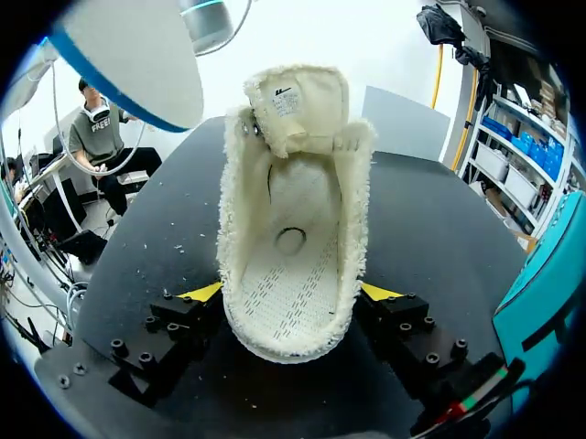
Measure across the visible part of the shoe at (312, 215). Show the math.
True size ~ 7.5 cm
Edge pixels: (220, 209), (367, 219)
Apparent size = sqrt((367 - 220)**2 + (219 - 209)**2) = 147 px
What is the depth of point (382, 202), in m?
0.22
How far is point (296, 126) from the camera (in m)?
0.15
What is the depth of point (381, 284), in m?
0.13
